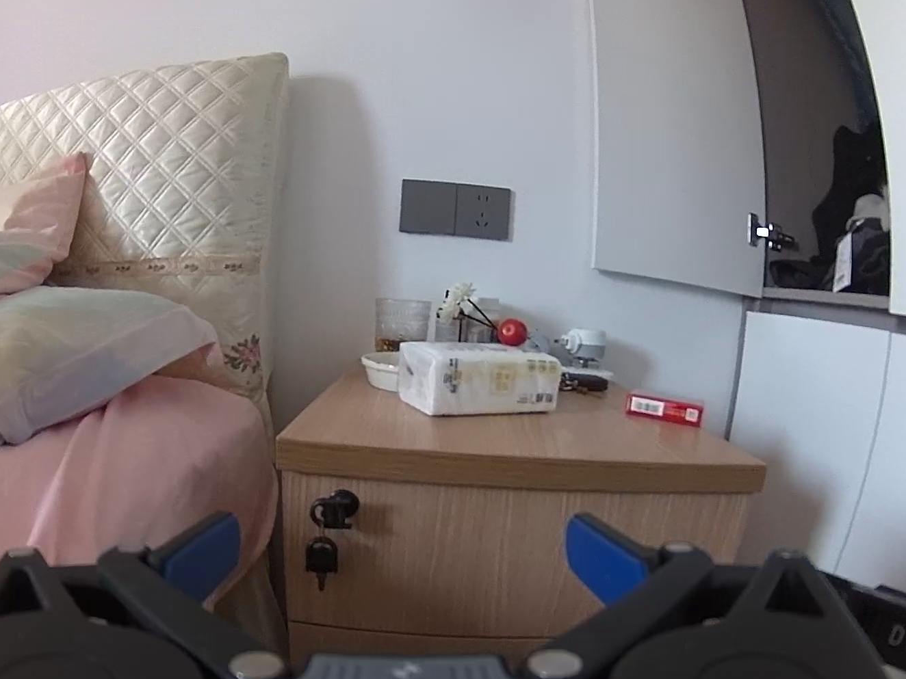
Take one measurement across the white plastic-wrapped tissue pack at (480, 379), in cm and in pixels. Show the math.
True size: about 15.4 cm
Opposite edges: (398, 377), (558, 382)
Size in the image = sqrt((558 - 398)^2 + (382 - 377)^2) = 160 px
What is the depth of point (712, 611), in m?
0.077
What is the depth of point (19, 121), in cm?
57.6
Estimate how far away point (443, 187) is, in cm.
73.8
